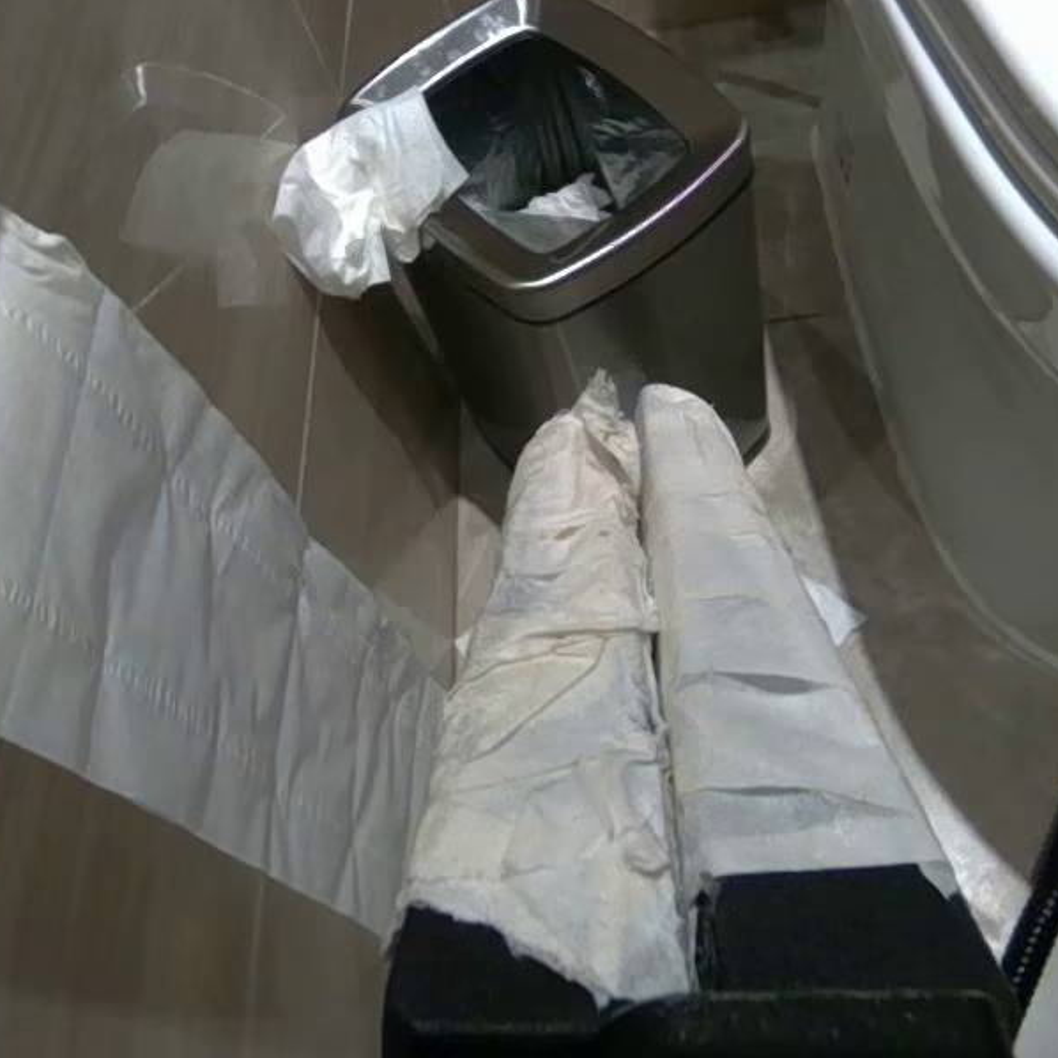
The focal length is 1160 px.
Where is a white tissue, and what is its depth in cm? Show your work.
Position in the image: (377, 172)
Endpoints: (286, 252), (446, 145)
Apparent span = √((446 - 286)² + (252 - 145)²) = 192 px
Actual span ≈ 10.4 cm
Distance from the camera = focal length × actual span / apparent span = 1160 × 10.4 / 192 = 62.8 cm
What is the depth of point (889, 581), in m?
0.777
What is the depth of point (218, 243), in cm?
53.8
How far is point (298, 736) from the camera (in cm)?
32.6
